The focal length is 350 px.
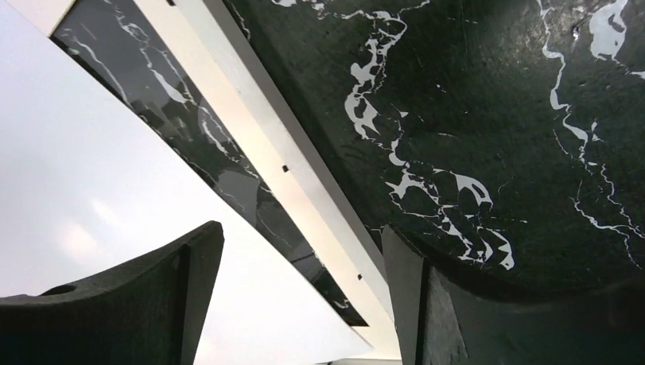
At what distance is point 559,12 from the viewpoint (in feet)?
0.445

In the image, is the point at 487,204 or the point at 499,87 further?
the point at 487,204

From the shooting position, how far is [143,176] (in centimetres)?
27.7

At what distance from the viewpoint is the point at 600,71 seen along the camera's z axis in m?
0.143

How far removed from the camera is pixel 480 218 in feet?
0.665

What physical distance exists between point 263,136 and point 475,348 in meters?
0.166

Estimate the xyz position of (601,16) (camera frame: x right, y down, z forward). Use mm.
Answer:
(106, -63, 133)

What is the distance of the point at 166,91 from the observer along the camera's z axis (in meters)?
0.222

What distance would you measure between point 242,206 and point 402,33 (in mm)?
168

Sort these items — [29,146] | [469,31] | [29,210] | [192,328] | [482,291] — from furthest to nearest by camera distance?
[29,210]
[29,146]
[469,31]
[192,328]
[482,291]

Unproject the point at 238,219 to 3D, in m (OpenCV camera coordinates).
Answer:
(-0.067, 0.029, 0.273)

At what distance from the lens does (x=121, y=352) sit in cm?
7.2

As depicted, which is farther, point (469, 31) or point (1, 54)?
point (1, 54)

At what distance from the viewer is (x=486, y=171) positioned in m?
0.184

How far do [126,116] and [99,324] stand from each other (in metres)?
0.221

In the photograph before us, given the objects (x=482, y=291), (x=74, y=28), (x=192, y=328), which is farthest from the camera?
(x=74, y=28)

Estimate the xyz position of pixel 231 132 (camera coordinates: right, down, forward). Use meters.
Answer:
(-0.057, -0.031, 0.215)

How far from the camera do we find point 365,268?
0.797ft

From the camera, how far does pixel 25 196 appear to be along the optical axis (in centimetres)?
33.5

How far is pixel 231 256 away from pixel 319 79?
0.597ft

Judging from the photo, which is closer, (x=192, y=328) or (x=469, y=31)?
(x=192, y=328)

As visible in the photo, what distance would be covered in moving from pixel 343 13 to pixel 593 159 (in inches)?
5.39

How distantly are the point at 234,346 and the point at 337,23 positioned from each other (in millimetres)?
349
